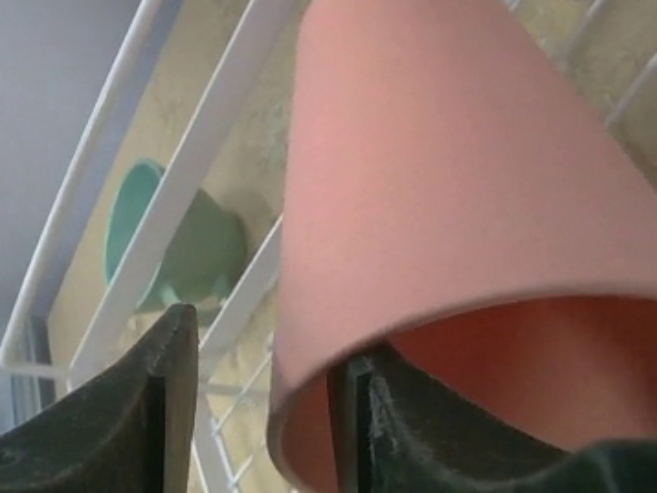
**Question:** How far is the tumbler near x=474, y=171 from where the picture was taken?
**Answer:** approximately 12.4 cm

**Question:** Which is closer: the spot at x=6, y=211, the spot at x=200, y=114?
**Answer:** the spot at x=200, y=114

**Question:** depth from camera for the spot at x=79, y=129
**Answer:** approximately 64.3 cm

